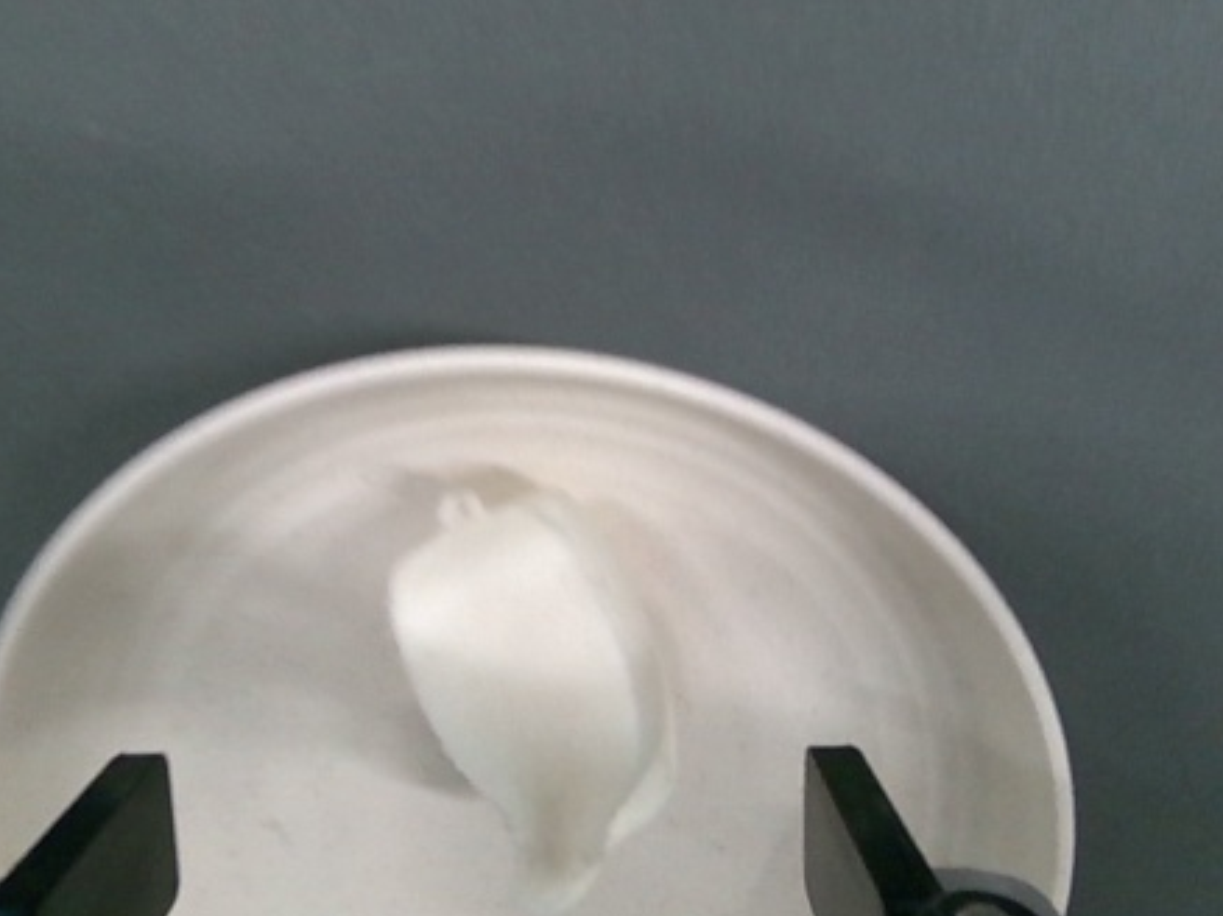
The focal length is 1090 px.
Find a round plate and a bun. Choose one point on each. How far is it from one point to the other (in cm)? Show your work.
Round plate: pixel (221, 540), depth ≈ 19.1 cm
Bun: pixel (529, 693), depth ≈ 19.8 cm
Gap in the image plane ≈ 6.1 cm
Depth gap = 19.8 - 19.1 = 0.7 cm
Total distance = sqrt(gap in the image plane^2 + depth gap^2) = sqrt(6.1^2 + 0.7^2) = 6.1 cm
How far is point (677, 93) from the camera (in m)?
0.180
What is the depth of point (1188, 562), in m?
0.198
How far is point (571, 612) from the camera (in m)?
0.194
